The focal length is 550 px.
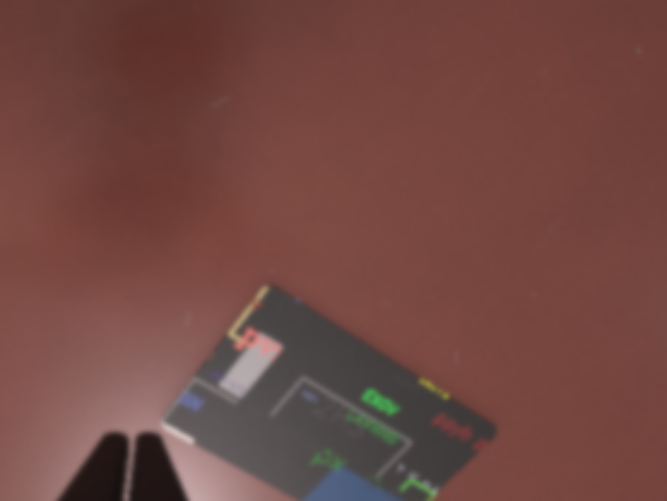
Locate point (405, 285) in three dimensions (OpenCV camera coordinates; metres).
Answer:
(0.016, 0.010, 0.158)

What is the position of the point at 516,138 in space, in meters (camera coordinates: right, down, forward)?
(0.040, -0.027, 0.152)

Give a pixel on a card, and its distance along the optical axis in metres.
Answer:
(326,417), 0.165 metres

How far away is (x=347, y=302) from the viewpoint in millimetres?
155

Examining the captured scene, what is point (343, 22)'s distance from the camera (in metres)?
0.131

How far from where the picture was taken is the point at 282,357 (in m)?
0.154

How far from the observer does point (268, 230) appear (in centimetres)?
14.2

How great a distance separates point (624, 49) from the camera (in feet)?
0.499

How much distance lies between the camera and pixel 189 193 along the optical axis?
13.3cm

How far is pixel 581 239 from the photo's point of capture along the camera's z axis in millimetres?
167

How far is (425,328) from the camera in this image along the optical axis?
0.164 meters
